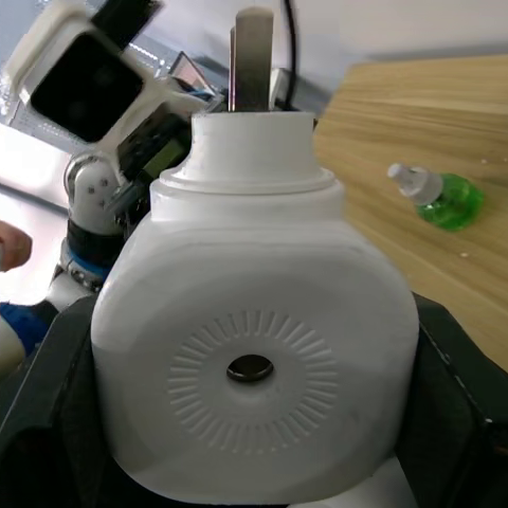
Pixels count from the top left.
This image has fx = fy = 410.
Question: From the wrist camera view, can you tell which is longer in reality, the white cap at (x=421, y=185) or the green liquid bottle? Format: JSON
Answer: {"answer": "green liquid bottle"}

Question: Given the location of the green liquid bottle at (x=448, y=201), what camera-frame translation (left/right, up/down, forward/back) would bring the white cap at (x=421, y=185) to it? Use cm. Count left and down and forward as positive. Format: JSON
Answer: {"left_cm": -2.6, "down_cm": 1.1, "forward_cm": 0.9}

